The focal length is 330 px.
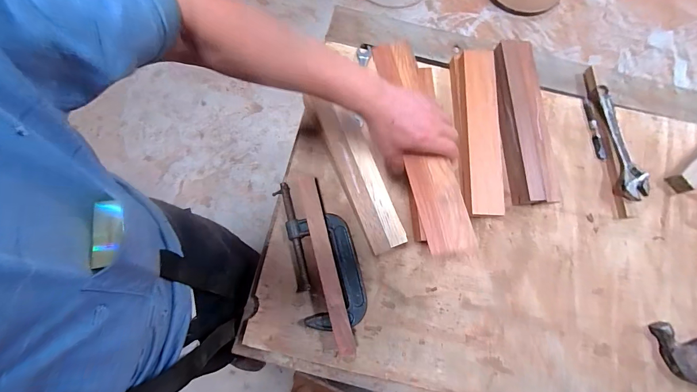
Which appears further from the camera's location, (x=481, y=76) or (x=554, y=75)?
(x=554, y=75)

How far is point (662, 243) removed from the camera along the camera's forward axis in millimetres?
627

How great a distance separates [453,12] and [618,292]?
1432 millimetres

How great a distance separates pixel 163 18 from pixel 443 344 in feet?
2.02

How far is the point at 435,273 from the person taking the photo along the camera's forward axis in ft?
1.99

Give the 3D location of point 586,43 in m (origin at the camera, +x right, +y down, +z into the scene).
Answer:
(1.119, -0.718, 1.531)

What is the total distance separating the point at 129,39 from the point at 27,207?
14.5cm

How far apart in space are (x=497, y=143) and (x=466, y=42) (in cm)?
26.8

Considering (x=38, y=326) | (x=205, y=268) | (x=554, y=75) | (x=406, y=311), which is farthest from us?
(x=554, y=75)

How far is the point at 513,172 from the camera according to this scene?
0.63 meters

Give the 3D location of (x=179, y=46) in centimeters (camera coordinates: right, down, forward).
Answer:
(-17.0, -15.1, 32.7)

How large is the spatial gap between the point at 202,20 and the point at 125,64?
0.286 ft

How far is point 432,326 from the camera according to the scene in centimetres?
58.8

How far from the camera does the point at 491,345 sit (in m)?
0.59

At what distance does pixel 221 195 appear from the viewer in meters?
1.33

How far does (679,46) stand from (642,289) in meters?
1.71

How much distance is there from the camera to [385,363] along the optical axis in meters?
0.57

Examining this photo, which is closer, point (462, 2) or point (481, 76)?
point (481, 76)

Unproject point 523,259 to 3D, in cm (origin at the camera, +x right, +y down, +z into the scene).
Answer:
(33.0, 12.0, 61.5)

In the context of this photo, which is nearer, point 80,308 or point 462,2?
point 80,308

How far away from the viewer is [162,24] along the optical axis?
288mm

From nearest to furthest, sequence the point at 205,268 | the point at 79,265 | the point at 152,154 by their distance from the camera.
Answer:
the point at 79,265 → the point at 205,268 → the point at 152,154

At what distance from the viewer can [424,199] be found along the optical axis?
43.6cm
